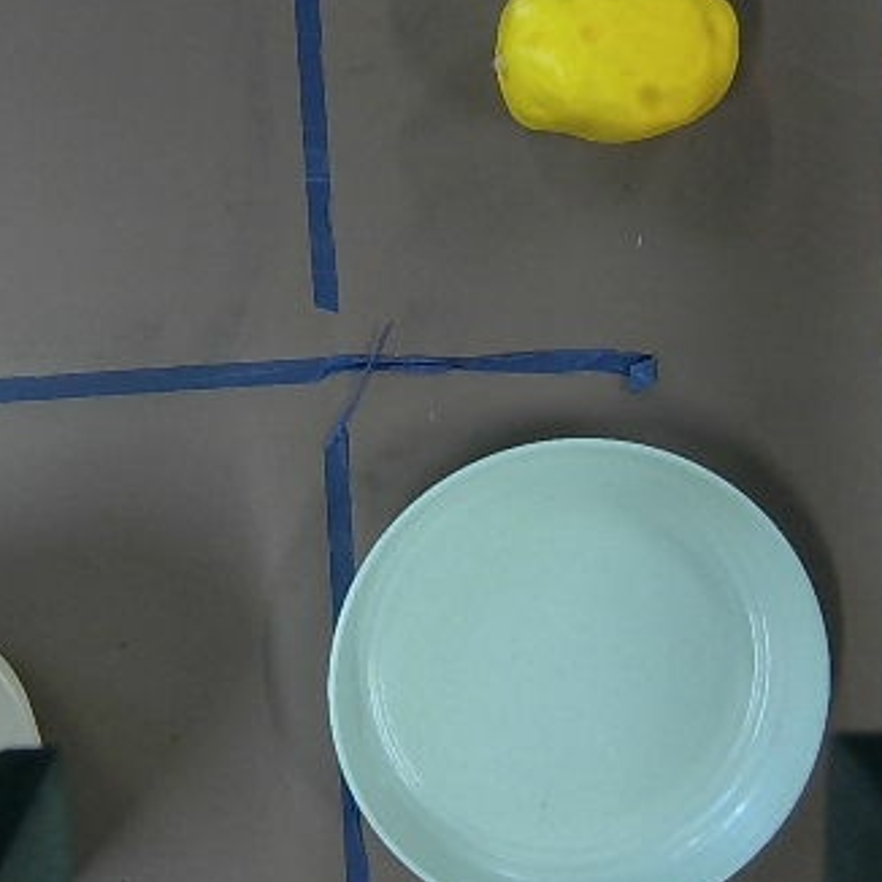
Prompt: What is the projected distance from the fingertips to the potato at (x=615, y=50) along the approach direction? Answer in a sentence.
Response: Counting only the direction the gripper points, the potato at (x=615, y=50) is ahead of the jaw tips by 0.303m.

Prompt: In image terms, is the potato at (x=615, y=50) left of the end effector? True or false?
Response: false

